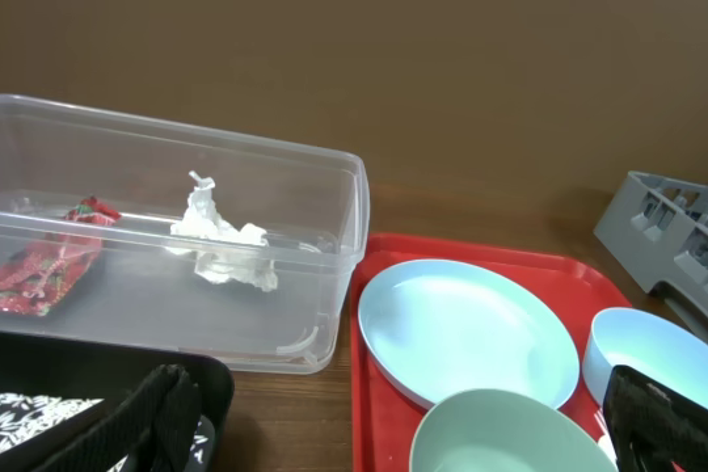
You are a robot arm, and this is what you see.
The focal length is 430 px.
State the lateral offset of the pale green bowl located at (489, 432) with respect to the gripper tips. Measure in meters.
0.056 right
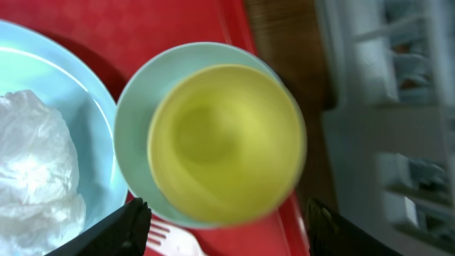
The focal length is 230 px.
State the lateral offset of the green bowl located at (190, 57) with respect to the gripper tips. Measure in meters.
0.024 left
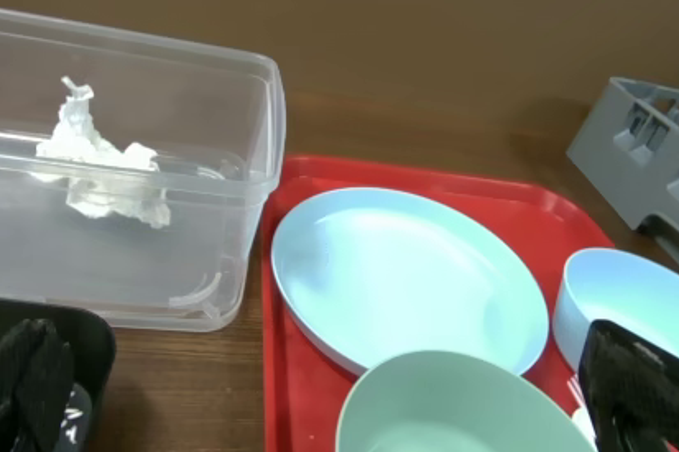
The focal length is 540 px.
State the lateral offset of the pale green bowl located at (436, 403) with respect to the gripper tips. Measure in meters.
0.056 right
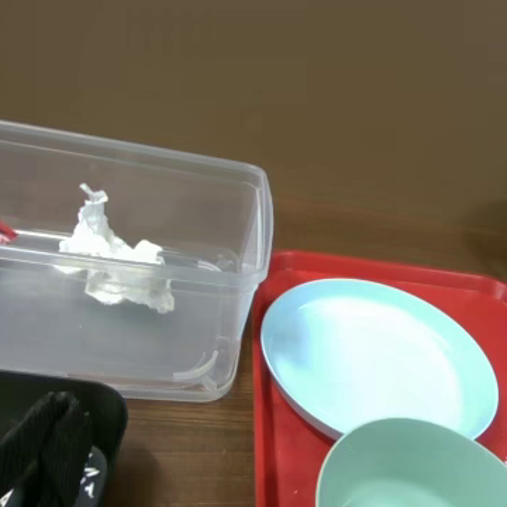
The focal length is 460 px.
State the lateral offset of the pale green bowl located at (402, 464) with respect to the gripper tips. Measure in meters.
0.056 right
